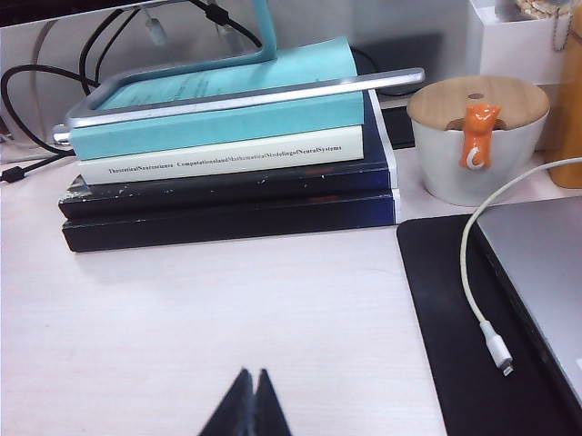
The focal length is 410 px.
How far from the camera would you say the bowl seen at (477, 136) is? About 11.6 inches.
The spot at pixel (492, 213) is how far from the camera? About 12.1 inches.
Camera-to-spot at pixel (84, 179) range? About 14.9 inches.
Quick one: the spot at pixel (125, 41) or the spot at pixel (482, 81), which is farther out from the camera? The spot at pixel (125, 41).
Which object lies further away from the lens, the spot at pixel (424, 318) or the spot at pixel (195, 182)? The spot at pixel (195, 182).
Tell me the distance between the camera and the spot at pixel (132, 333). About 11.5 inches.
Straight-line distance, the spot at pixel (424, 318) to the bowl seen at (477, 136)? About 5.3 inches.
